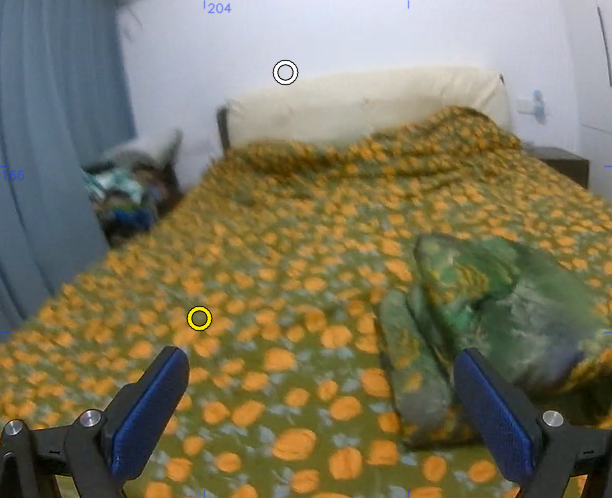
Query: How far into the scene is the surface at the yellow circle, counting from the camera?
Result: roughly 57.8 cm
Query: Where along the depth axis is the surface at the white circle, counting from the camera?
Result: roughly 168.6 cm
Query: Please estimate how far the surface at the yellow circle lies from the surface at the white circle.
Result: roughly 161.1 cm
